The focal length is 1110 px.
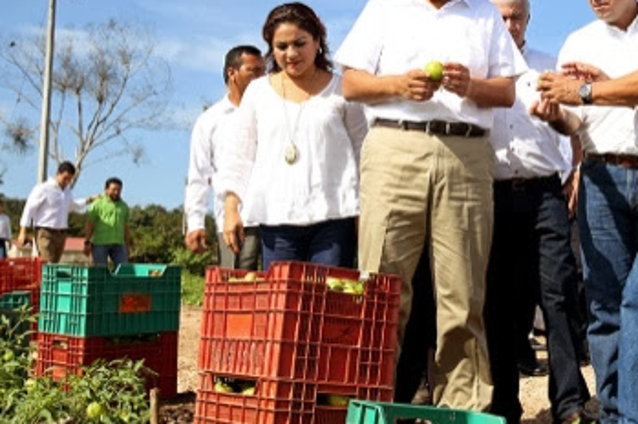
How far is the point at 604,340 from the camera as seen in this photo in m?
5.16

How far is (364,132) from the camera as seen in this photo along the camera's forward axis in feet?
18.2

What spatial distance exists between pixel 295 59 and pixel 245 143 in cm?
56

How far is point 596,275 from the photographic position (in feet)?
16.7

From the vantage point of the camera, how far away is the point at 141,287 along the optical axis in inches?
263

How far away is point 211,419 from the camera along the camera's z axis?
4.62 meters

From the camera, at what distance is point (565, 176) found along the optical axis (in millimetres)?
6225

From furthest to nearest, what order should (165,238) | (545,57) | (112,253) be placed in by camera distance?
(165,238) > (112,253) > (545,57)

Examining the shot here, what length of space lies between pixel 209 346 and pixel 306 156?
1.11 m

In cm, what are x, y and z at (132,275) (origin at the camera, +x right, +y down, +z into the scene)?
(-109, 37, 668)

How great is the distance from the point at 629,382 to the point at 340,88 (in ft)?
6.68

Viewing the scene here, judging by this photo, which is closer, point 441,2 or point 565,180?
point 441,2

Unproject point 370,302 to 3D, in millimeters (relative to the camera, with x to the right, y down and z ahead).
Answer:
(201, 352, 4370)

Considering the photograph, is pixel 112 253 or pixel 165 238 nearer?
pixel 112 253

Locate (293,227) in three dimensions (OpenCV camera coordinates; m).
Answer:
(-0.12, 0.07, 5.38)

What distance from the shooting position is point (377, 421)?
134 inches

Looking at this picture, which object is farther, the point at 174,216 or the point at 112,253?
the point at 174,216

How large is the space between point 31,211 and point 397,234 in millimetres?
11056

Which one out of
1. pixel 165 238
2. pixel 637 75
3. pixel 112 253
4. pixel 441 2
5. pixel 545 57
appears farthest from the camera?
pixel 165 238

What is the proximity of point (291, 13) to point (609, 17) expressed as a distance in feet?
5.18

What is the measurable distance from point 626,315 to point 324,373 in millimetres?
1231

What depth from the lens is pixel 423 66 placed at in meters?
4.96

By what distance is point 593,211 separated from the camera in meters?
5.10
